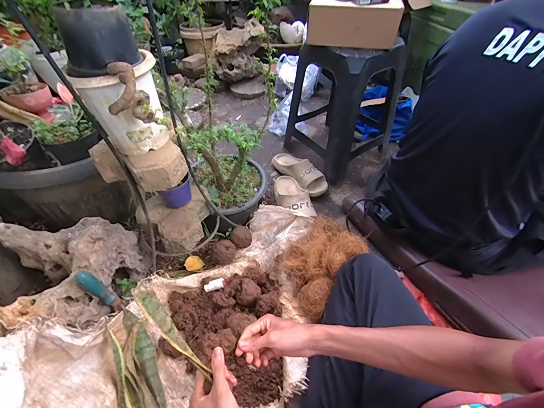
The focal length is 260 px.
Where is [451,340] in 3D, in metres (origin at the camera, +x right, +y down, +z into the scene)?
(0.258, 0.195, 0.376)

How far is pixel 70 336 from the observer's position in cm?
47.1

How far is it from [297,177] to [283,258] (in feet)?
1.336

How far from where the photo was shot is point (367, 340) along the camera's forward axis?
404 millimetres

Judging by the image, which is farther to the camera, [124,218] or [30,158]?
[124,218]

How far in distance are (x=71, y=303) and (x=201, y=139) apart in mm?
435

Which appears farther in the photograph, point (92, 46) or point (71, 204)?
point (71, 204)

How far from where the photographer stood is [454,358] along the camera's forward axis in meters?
0.362

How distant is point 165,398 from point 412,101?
52.72 inches

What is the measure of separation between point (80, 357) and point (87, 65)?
53.9cm

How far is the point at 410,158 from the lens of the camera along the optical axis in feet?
2.148

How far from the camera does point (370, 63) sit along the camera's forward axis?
0.786 meters

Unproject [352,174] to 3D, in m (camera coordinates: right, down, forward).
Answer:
(0.339, -0.125, 1.097)

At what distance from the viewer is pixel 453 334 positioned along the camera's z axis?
38.1 centimetres

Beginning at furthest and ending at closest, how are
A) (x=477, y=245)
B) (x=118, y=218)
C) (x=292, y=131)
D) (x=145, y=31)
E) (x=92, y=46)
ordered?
1. (x=145, y=31)
2. (x=292, y=131)
3. (x=118, y=218)
4. (x=477, y=245)
5. (x=92, y=46)

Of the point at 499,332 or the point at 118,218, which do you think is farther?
the point at 118,218

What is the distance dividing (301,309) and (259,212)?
11.44 inches

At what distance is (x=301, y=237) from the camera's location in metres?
0.789

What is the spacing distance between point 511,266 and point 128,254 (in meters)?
0.946

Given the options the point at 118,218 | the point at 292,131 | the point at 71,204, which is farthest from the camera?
the point at 292,131

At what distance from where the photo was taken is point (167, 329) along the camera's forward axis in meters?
0.335

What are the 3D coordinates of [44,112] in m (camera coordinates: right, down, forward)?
(-0.668, -0.269, 0.768)

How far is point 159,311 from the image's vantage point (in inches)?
13.12
